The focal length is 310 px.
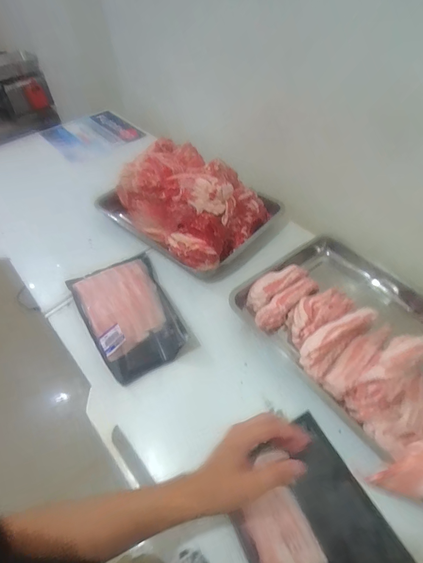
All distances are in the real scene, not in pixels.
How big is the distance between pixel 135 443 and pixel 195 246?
0.408 m

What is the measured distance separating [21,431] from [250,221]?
2185mm

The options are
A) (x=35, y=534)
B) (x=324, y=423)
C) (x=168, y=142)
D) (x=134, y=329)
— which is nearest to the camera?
(x=35, y=534)

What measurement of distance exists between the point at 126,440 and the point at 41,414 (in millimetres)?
1969

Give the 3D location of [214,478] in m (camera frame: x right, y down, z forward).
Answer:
(0.003, 0.231, 0.367)

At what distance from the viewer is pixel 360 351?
597 millimetres

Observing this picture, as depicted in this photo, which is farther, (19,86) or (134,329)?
(19,86)

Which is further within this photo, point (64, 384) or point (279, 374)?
point (64, 384)

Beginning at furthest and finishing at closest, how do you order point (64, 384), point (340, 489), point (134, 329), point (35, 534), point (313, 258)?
point (64, 384)
point (313, 258)
point (134, 329)
point (340, 489)
point (35, 534)

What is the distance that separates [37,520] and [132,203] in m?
0.680

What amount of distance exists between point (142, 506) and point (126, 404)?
0.229m

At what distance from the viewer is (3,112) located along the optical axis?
5.655 feet

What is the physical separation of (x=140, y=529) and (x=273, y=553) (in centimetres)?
20.2

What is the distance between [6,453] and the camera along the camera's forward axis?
1961 mm

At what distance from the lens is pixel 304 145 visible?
1025 millimetres

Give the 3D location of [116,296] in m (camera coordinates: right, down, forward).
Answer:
(-0.209, 0.032, 0.688)

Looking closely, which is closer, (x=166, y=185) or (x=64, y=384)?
(x=166, y=185)

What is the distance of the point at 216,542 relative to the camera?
45.7 cm

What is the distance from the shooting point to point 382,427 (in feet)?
1.658

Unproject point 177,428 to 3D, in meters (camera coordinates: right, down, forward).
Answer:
(-0.062, 0.268, 0.573)

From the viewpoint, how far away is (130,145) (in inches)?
47.74

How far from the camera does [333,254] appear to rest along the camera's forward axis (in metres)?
0.770

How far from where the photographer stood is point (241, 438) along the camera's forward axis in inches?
14.85
